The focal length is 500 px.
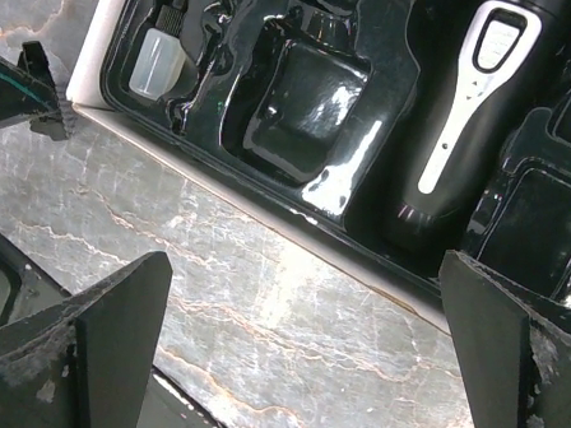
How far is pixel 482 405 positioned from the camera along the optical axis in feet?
0.379

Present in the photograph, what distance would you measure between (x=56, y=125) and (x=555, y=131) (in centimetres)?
28.2

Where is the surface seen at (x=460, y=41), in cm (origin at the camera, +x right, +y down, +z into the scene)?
(6.7, -6.6, 18.5)

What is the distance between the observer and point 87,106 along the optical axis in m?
0.246

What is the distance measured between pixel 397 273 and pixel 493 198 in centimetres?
4.7

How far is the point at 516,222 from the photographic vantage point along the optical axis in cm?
18.4

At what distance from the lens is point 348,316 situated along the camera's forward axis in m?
0.259

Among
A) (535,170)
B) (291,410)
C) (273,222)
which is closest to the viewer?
(535,170)

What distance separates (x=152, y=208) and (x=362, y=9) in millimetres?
175

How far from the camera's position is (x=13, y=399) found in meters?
0.075

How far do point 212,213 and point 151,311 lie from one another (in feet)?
0.508

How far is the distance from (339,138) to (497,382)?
0.395 ft

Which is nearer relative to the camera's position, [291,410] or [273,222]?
[273,222]

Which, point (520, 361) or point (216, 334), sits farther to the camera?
point (216, 334)

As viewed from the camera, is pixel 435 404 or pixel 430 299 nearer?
pixel 430 299

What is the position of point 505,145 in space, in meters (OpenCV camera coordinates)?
(0.081, -0.025, 0.178)

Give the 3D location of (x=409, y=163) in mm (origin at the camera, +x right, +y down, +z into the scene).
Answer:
(50, -20, 198)

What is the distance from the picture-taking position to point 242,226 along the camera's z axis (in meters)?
0.282

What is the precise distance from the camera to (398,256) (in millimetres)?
199

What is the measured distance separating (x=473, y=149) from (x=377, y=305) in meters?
0.100

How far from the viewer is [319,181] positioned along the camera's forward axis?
20.5 cm

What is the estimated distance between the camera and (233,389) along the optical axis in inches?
11.39

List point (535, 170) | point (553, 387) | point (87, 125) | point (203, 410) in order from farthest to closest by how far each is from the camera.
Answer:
1. point (87, 125)
2. point (203, 410)
3. point (535, 170)
4. point (553, 387)
